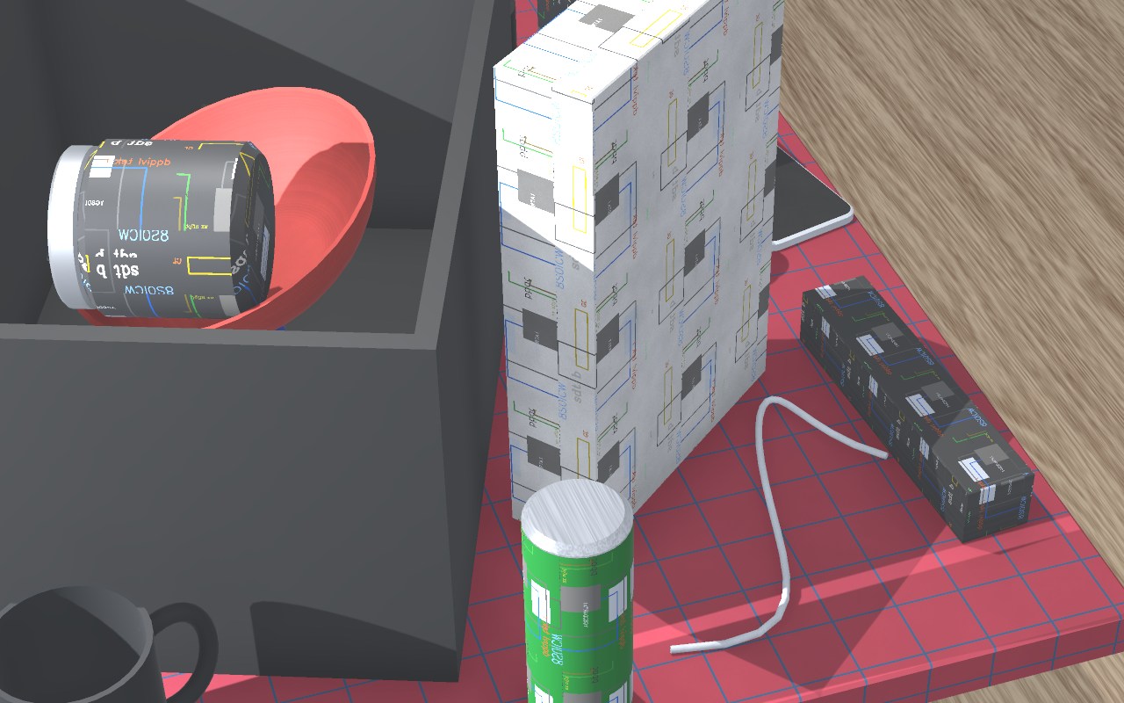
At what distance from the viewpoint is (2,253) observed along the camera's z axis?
1313 millimetres

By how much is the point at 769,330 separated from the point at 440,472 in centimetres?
36.9

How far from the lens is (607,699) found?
43.46 inches

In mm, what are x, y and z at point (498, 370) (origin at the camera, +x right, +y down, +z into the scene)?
(-38, 11, 1341)

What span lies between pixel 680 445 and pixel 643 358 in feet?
0.328

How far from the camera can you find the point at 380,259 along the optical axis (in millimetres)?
1431

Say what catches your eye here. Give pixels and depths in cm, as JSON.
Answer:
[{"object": "mug", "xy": [95, 647], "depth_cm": 109.5}]

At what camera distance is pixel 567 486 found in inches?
42.09

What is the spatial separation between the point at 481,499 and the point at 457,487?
5.13 inches

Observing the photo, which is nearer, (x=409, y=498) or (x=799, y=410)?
(x=409, y=498)

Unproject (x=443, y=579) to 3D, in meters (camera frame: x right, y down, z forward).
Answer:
(-0.058, 0.112, 1.106)

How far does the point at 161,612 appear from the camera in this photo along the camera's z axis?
1072 millimetres

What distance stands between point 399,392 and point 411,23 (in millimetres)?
393

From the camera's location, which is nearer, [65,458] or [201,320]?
[65,458]

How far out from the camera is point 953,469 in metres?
1.216

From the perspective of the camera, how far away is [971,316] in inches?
93.52

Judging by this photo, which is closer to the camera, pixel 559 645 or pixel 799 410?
pixel 559 645

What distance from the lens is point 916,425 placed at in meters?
1.245
